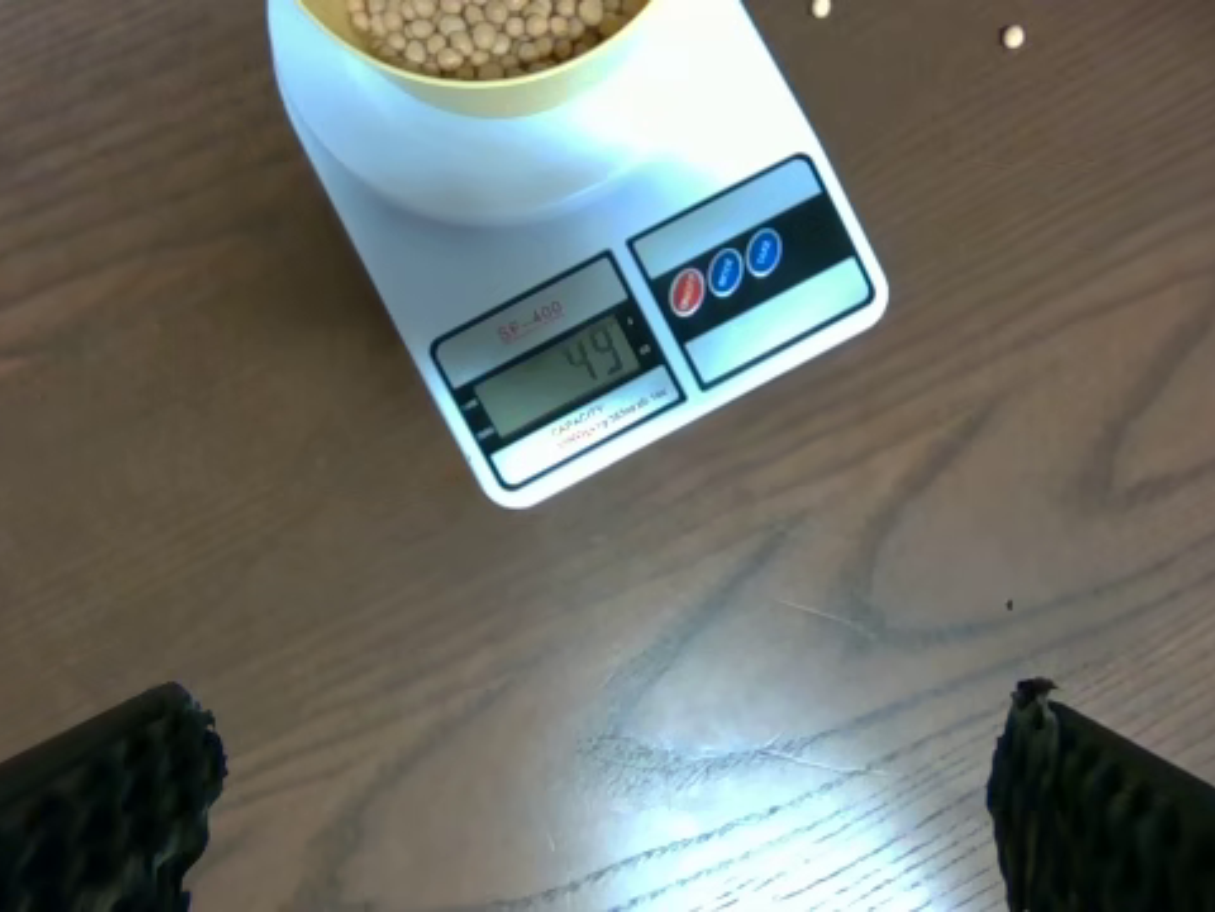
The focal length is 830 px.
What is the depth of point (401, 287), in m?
0.27
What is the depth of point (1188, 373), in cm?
28.9
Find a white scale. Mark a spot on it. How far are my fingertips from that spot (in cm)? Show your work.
Where the fingertips would meet: pixel (607, 748), depth ≈ 9.5 cm
White scale: pixel (593, 317), depth ≈ 26.9 cm
Ahead = object depth − fingertip depth = 26.9 − 9.5 = 17.4 cm
Right of the fingertips ≈ -0.6 cm
Down from the fingertips ≈ -7.9 cm
Distance = √(ahead² + right² + down²) = √(17.4² + (-0.6)² + (-7.9)²) = 19.1 cm
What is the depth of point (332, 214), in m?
0.29
